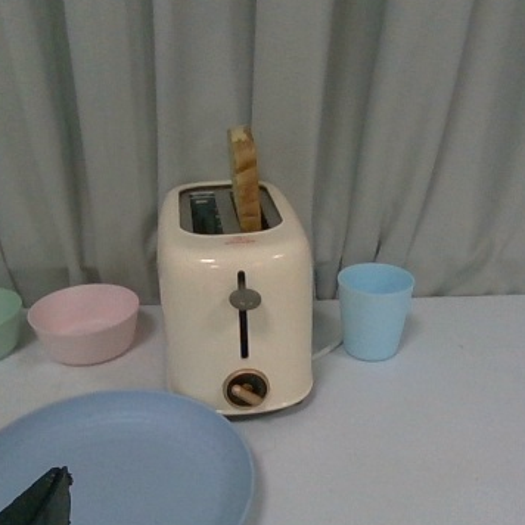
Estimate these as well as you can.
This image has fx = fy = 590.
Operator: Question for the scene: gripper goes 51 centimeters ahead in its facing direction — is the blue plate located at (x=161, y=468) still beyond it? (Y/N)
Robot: N
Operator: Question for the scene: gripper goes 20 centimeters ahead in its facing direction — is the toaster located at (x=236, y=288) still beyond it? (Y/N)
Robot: Y
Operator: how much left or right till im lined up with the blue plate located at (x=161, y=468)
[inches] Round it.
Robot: 3 inches to the left, roughly.
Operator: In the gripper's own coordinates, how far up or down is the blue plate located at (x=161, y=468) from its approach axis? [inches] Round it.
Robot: Move 10 inches down.
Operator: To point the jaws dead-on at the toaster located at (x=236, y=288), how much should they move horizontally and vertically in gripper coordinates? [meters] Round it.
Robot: It's 0.01 meters to the left and 0.13 meters down in the gripper's frame.
